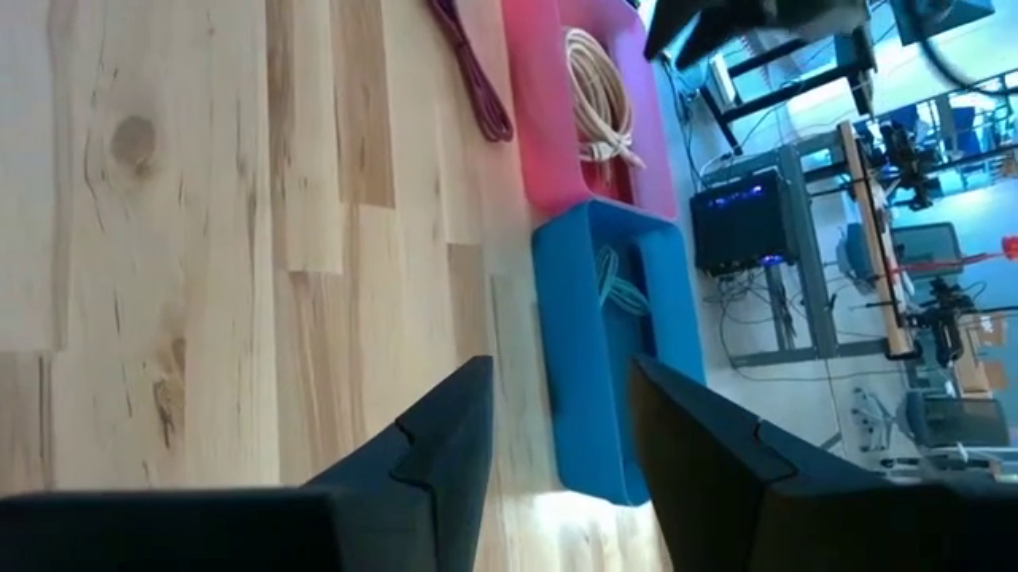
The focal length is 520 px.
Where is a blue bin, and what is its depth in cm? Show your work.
Location: (595, 334)
Endpoints: (605, 202), (640, 503)
Size in the image = sqrt((640 - 605)**2 + (503 - 202)**2) = 303 px
Real size ~ 25.8 cm
Distance from the camera = focal length * real size / size in the image = 520 * 25.8 / 303 = 44.3 cm
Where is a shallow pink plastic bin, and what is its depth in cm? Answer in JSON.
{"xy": [563, 181], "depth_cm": 44.8}
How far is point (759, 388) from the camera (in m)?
3.173
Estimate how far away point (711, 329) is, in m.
2.830
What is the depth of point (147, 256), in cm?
24.7
